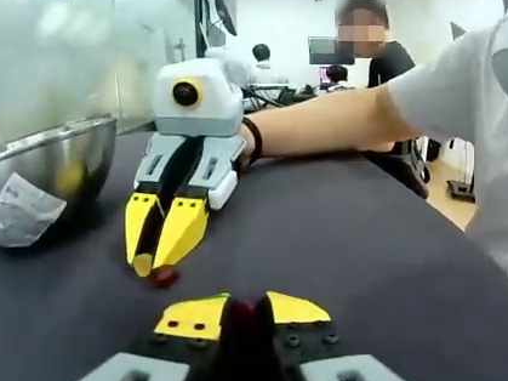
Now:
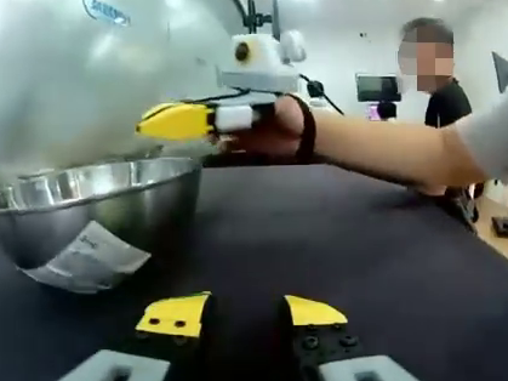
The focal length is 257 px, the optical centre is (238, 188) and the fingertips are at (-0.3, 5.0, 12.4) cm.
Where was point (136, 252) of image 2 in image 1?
[52, 200]
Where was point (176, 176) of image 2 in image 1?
[91, 126]
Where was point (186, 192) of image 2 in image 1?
[101, 141]
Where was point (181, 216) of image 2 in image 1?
[96, 166]
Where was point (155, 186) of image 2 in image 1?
[72, 136]
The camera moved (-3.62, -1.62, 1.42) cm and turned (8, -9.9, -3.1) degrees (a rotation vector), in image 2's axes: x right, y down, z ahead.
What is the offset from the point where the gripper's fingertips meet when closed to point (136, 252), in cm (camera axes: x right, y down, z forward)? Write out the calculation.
In image 1: (52, 200)
Lens distortion: too large to triangulate
Depth ≈ 14.5 cm
Right of the camera ≈ -6.3 cm
Down from the camera ≈ 3.9 cm
Offset = (right, down, depth) − fingertips = (-6.3, 3.9, 14.5) − (-0.3, 5.0, 12.4) = (-6.0, -1.1, 2.1) cm
Is that point where the fingertips would close? no
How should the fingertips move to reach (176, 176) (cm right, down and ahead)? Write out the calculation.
In image 1: (91, 126)
Lens distortion: too large to triangulate
Depth ≈ 15.5 cm
Right of the camera = (x − centre x) × depth / focal length = (176 − 238) × 15.5 / 257 = -3.7 cm
Down from the camera = (y − centre y) × depth / focal length = (176 − 188) × 15.5 / 257 = -0.7 cm
Offset = (right, down, depth) − fingertips = (-3.7, -0.7, 15.5) − (-0.3, 5.0, 12.4) = (-3.4, -5.7, 3.1) cm
Is that point where the fingertips would close? no
